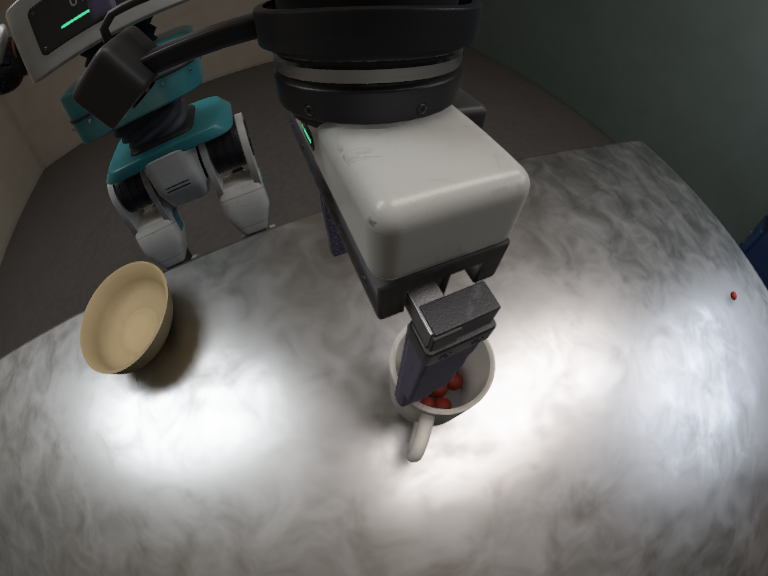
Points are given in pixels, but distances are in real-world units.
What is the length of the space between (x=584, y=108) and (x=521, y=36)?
1097mm

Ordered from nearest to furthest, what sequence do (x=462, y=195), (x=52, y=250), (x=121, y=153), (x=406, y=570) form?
(x=462, y=195), (x=406, y=570), (x=121, y=153), (x=52, y=250)

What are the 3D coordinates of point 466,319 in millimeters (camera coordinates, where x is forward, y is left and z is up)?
(93, -24, -9)

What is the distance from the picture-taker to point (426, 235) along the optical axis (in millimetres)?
74

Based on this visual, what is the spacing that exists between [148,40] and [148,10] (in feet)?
1.562

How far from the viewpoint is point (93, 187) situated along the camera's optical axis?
187.8 cm

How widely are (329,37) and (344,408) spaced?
0.977 feet

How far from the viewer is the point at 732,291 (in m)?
0.360

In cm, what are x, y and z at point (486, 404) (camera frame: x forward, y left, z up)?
(29.9, -10.3, -11.7)

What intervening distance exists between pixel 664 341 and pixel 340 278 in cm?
45.4

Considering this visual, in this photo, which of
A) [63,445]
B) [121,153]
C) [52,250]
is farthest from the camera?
[52,250]

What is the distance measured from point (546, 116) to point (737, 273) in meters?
2.493

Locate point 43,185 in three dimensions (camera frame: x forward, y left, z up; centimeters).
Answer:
(205.3, 386.5, 116.3)

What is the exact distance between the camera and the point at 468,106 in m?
0.108

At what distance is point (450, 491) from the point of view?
255mm

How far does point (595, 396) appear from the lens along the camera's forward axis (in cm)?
29.7

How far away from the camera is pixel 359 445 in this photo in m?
0.279

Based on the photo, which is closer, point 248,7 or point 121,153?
point 121,153

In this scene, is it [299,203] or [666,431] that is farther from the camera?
[299,203]

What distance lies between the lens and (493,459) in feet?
0.884

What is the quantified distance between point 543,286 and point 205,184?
2.445ft

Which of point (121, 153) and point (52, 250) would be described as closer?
point (121, 153)

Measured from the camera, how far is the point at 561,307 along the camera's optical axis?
1.172ft
